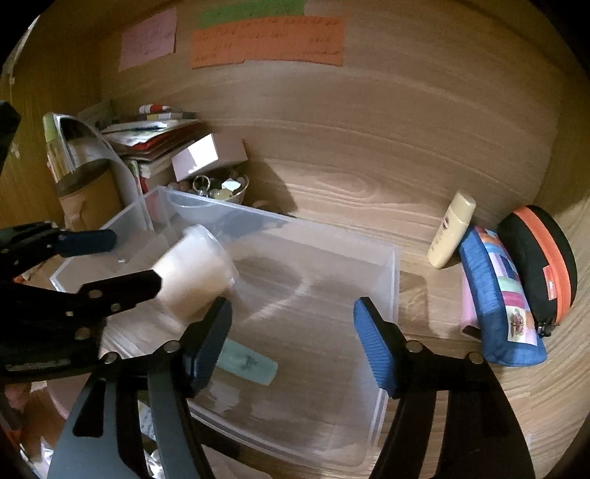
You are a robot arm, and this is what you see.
The pale green tube at <247, 363> sits 149mm from the camera.
The segment joining the cream bottle at <452, 230> and the white plastic tub at <195, 273> has a length of 270mm.
The nearer to the camera, of the white plastic tub at <195, 273> and the spot at <395, 374>, is the spot at <395, 374>.
Of the spot at <254, 395> and the spot at <470, 182>, the more remote from the camera is the spot at <470, 182>.
From the viewpoint of this photo, the cream bottle at <452, 230> is 219mm away.
The range from the camera to the spot at <276, 206> is 330mm.
The picture puts the spot at <126, 229> at a depth of 189mm.
